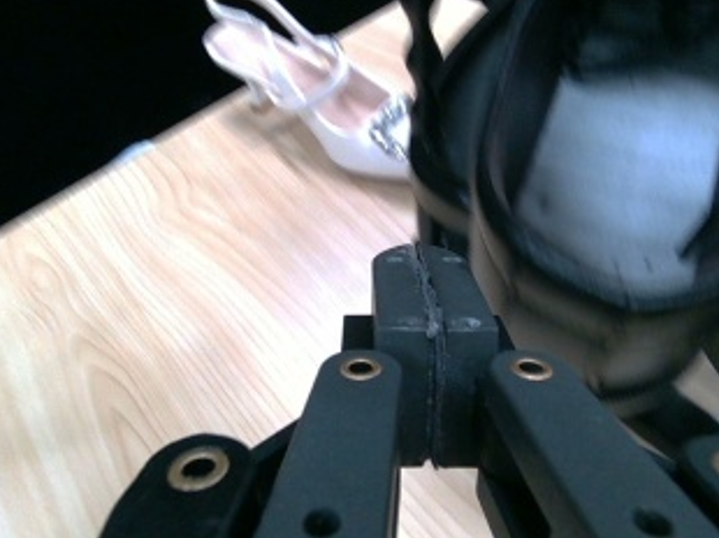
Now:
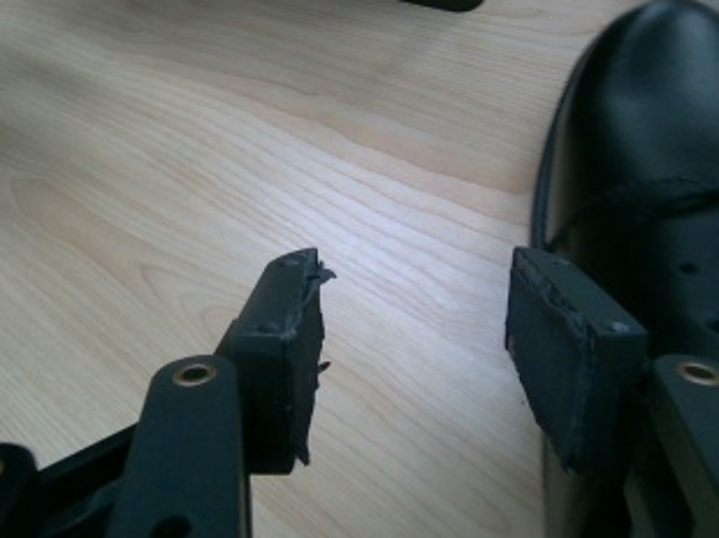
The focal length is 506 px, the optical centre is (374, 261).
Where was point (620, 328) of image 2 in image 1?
on the gripper
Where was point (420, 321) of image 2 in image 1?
out of view
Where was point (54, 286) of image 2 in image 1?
out of view
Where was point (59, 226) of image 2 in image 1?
out of view
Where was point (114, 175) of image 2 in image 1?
out of view
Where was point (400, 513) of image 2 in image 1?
out of view
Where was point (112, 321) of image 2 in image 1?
out of view
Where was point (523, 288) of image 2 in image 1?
on the gripper
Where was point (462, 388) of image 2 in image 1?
out of view
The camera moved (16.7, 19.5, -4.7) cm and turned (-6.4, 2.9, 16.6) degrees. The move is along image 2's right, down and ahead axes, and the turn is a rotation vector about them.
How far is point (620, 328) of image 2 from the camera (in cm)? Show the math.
Same point in image 1: it moves with the camera, so can't triangulate
Depth ~ 7.0 cm
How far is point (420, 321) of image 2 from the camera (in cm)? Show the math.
Same point in image 1: out of view, so can't triangulate
Depth ~ 20.8 cm
